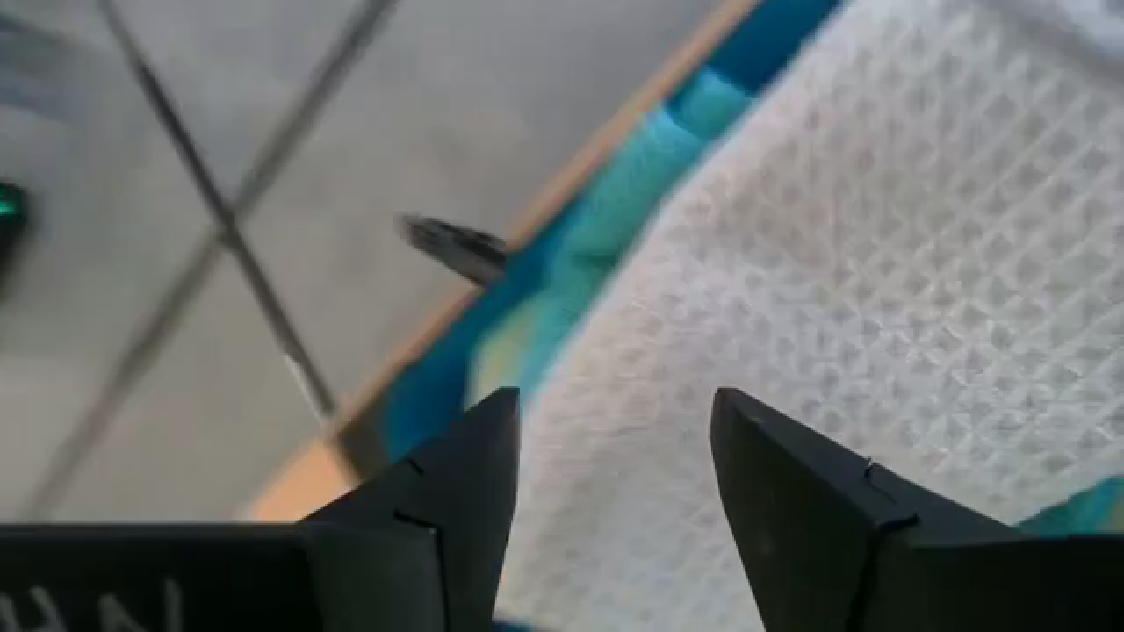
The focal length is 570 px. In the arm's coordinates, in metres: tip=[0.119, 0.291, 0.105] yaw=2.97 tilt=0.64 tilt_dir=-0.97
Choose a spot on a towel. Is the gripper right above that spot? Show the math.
Towel: at (843, 230)
Going straight down, the gripper lands at: (684, 408)
Error right in the image ≈ 0.039 m
Error up in the image ≈ 0.044 m
Image right, in the arm's axes = (cos(yaw), sin(yaw)) = (cos(2.97), sin(2.97)) = (-0.985, 0.171)
Image up, in the arm's axes = (-sin(yaw), cos(yaw)) = (-0.171, -0.985)
Move = error right · image right + error up · image up = 0.039 · (-0.985, 0.171) + 0.044 · (-0.171, -0.985) = (-0.046, -0.037) m
Goal = tip + move = (0.119, 0.291) + (-0.046, -0.037) = (0.073, 0.254) m
Distance to move = √((-0.046)² + (-0.037)²) = 0.059 m
Lined up (within 0.02 m)? 0.059 ≥ 0.02, so no
